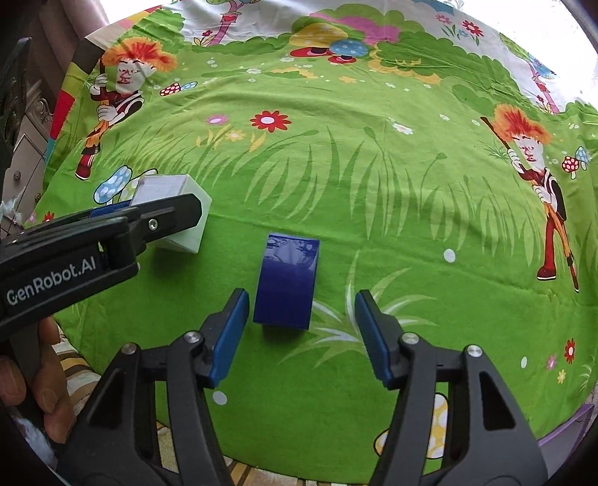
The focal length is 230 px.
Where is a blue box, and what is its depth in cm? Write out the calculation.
Pixel: (287, 280)
Edges: (280, 327), (293, 236)
Apparent size = √((293 - 280)² + (327 - 236)²) = 92 px
Real size ≈ 4.8 cm
Distance from the camera = focal length · real size / apparent size = 230 · 4.8 / 92 = 12.0 cm
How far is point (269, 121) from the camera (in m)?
0.198
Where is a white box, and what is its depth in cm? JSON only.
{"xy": [194, 237], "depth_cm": 13.2}
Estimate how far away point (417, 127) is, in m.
0.191
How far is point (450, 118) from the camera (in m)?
0.200
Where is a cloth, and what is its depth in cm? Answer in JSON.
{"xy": [374, 187], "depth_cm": 16.0}
